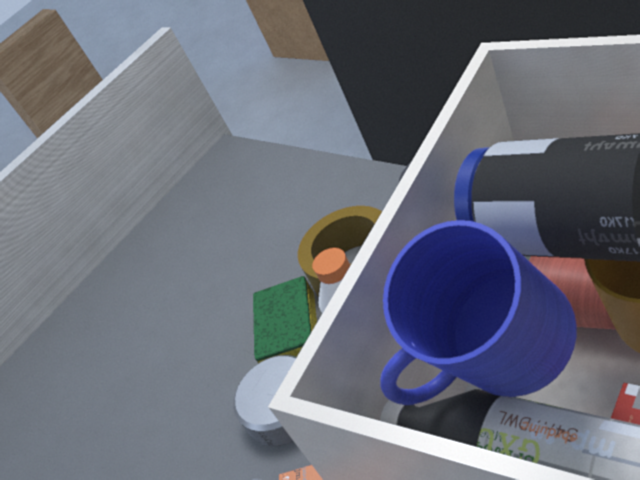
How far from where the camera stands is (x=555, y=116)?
2.261 ft

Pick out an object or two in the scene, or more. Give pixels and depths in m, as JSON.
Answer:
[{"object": "mug", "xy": [466, 308], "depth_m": 0.541}, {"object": "jar", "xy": [557, 195], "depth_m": 0.509}]

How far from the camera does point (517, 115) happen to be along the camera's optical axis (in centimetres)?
70.9

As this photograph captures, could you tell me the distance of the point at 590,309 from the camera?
0.652 m

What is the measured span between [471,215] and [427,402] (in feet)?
0.564

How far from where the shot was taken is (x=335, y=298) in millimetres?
529

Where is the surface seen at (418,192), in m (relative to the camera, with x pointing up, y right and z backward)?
(0.036, 0.075, -0.593)

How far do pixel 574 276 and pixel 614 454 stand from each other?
0.784 ft

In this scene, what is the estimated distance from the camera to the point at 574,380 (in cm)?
66.5

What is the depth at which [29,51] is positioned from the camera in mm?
3169

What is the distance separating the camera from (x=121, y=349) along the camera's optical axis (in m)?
0.924

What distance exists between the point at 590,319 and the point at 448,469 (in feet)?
0.946

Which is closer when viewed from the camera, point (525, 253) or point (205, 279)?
point (525, 253)

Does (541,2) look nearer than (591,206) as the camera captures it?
No

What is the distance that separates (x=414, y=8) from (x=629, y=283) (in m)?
0.640

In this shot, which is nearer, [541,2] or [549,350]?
[549,350]

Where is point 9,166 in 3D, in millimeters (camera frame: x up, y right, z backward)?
(91, -382, -960)

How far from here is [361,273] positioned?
53.9 centimetres
